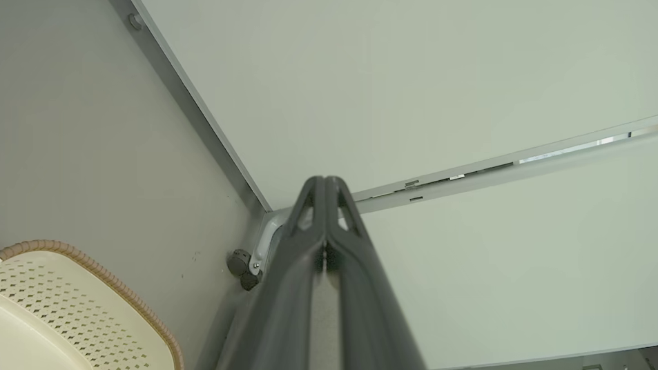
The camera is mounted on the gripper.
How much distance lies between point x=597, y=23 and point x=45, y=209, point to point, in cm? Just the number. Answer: 100.0
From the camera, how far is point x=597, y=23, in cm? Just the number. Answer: 62.8
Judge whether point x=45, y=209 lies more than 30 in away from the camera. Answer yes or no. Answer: no
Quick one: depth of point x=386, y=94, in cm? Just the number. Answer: 74.8
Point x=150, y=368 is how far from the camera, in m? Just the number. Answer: 0.465
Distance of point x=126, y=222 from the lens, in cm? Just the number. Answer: 60.4
